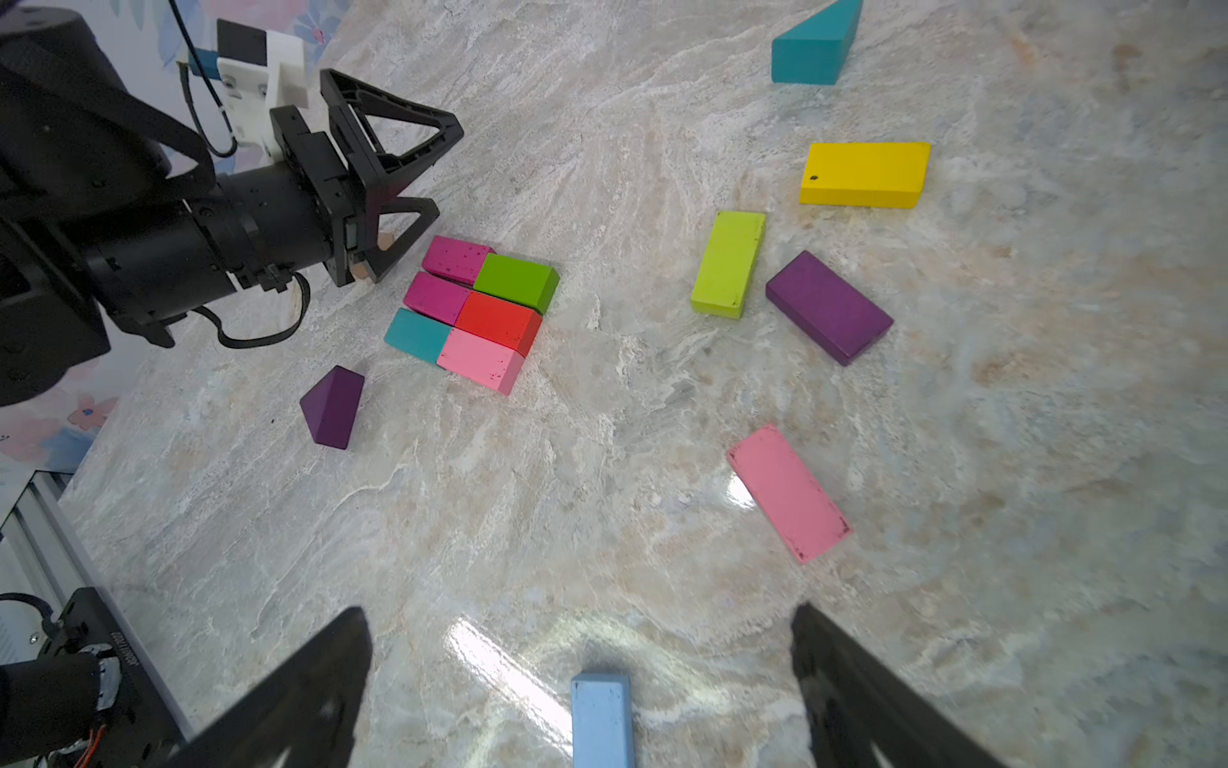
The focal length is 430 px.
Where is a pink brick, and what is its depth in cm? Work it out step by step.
Position in the image: (790, 497)
Endpoints: (763, 511), (813, 475)
Size in pixels = √((813 − 763)² + (511 − 475)²) = 62 px
True size ≈ 2.9 cm
Depth = focal length × true size ÷ size in pixels = 430 × 2.9 ÷ 62 = 20.1 cm
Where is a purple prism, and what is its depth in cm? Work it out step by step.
Position in the image: (812, 294)
Endpoints: (784, 268), (870, 344)
Size in pixels = √((870 − 784)² + (344 − 268)²) = 115 px
True size ≈ 5.9 cm
Depth = focal length × true size ÷ size in pixels = 430 × 5.9 ÷ 115 = 22.1 cm
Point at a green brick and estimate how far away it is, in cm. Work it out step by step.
Position in the image: (726, 267)
Endpoints: (714, 313), (741, 212)
Size in pixels = √((741 − 714)² + (313 − 212)²) = 105 px
True size ≈ 6.3 cm
Depth = focal length × true size ÷ size in pixels = 430 × 6.3 ÷ 105 = 25.8 cm
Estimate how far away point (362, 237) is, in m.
0.272
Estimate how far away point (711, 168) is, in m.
0.301
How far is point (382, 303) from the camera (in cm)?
37.7
